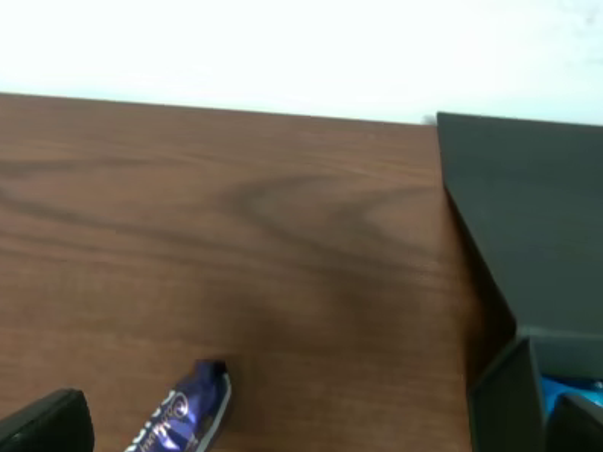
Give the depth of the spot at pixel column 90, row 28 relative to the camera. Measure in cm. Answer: It's roughly 41.2 cm from the lens.
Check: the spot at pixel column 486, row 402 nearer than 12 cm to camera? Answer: No.
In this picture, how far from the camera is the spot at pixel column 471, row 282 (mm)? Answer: 327 mm from the camera.
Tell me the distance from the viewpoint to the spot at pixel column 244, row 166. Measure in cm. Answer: 38.4 cm from the camera.
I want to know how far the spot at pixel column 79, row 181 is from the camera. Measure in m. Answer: About 0.371 m from the camera.
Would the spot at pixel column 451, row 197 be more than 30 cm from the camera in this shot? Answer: Yes.
